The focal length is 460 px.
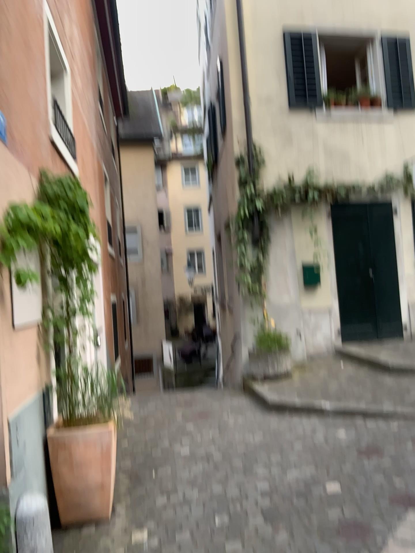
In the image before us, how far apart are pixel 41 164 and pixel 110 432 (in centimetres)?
198

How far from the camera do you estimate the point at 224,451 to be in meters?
3.88

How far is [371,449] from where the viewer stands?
11.4 ft

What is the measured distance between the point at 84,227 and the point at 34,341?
0.97 m

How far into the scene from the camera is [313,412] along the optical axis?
15.2 feet

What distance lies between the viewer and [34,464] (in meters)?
2.56

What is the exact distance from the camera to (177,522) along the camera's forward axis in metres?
2.82

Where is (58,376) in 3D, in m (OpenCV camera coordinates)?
(-1.02, 0.69, 3.17)

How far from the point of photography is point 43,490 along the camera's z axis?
2777 mm

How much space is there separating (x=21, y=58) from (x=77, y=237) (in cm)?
130

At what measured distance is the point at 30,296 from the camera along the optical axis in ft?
8.84

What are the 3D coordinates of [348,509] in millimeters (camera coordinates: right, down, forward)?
(809, 1362, 2689)

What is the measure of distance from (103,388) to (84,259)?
0.93 metres

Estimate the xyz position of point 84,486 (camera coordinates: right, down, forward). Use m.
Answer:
(-0.80, 1.37, 3.01)

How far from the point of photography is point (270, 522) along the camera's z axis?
266cm

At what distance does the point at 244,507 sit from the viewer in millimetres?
2875

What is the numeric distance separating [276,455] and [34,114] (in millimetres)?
3158
